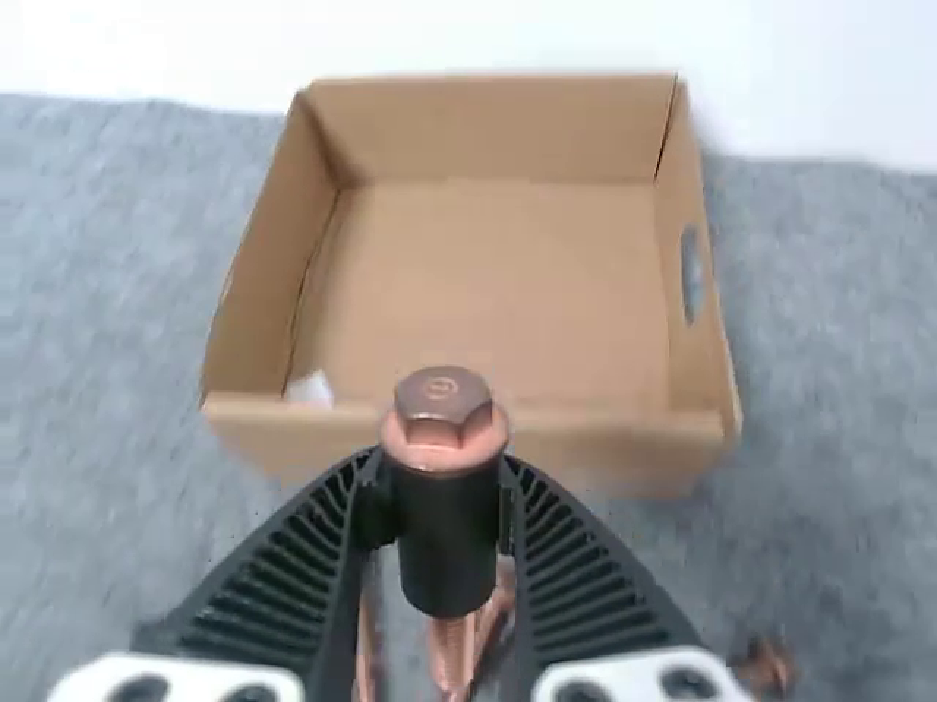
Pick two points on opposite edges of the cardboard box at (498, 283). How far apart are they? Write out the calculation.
Real size ≈ 20.1 cm
Edges: (226, 283), (713, 283)
Size in pixels = 713 - 226 = 487 px
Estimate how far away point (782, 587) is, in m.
0.259
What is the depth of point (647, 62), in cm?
35.5
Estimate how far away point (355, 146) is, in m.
0.356
